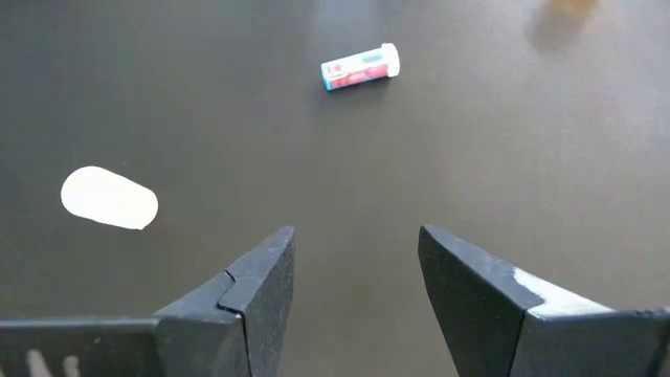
The left/right gap between the gripper fingers and the white cap at pixel <389, 48> measures 3.6 cm to the right.
In the gripper's forward direction, the gap from the tips to the white cap at pixel <389, 48> measures 20.8 cm.
In the camera picture, the jaws need to travel toward the white cap at pixel <389, 48> by going up.
